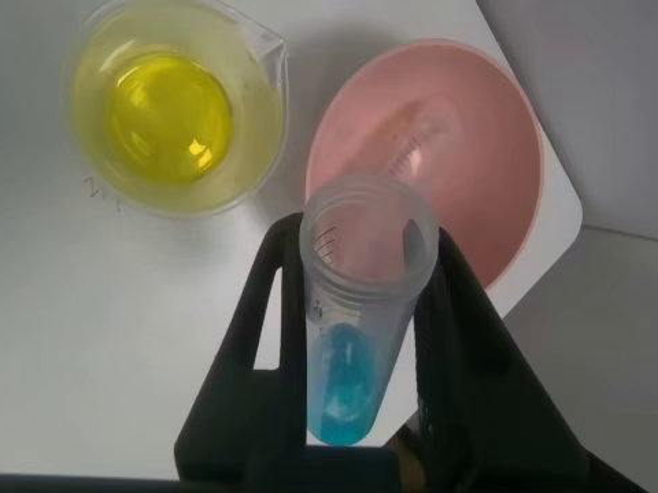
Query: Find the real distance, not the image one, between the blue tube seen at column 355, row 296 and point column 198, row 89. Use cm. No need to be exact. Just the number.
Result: 20
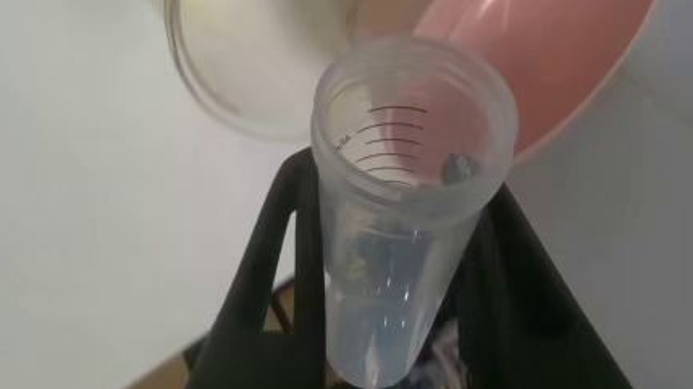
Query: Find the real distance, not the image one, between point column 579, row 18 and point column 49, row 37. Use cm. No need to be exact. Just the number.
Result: 25
